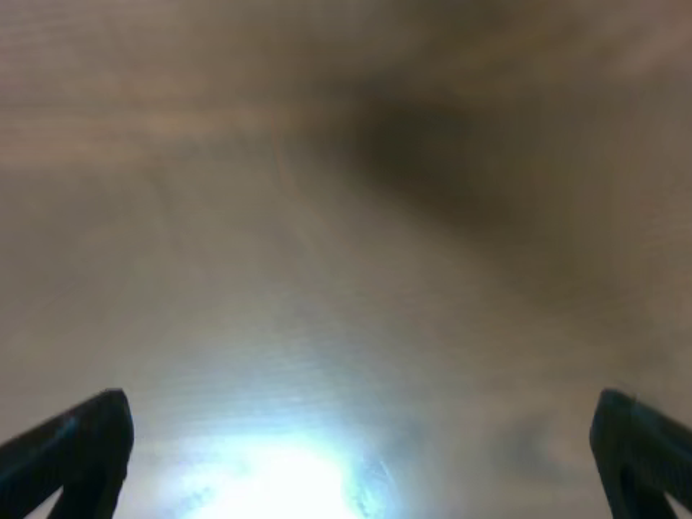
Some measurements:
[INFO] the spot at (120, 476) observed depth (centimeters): 8.9
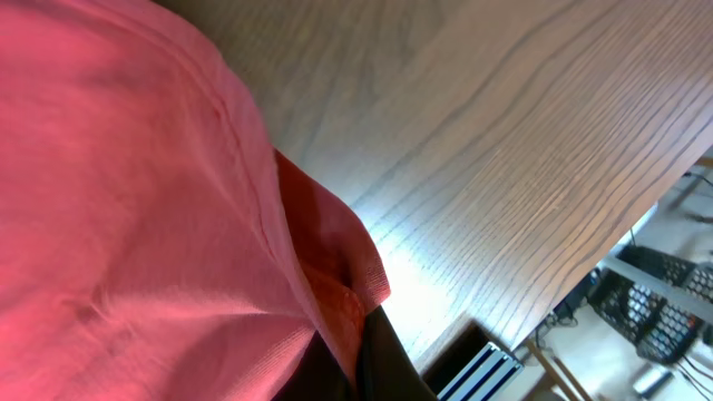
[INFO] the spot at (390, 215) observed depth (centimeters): 26.4
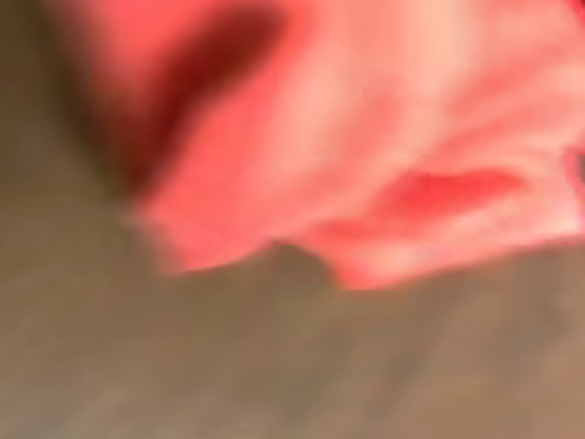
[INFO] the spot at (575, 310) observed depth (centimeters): 23.8
